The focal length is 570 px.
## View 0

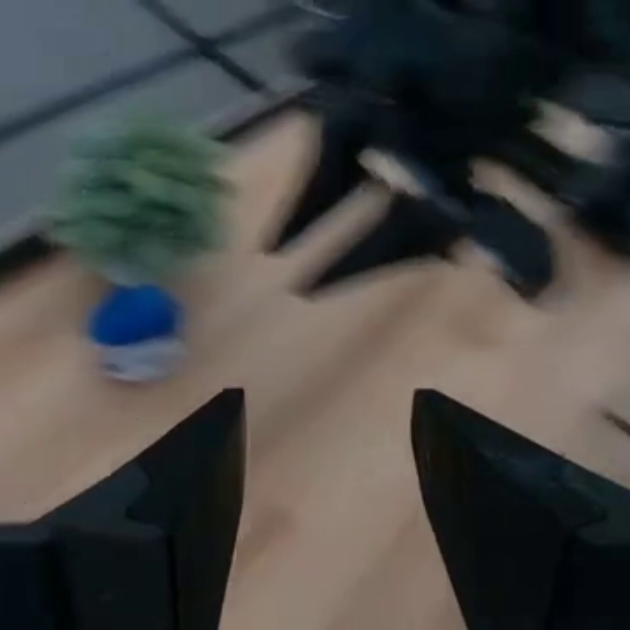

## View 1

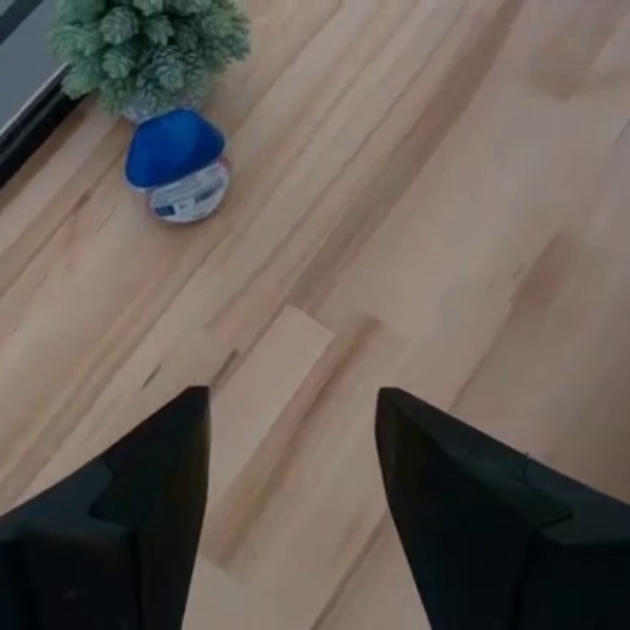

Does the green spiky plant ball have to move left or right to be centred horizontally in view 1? right
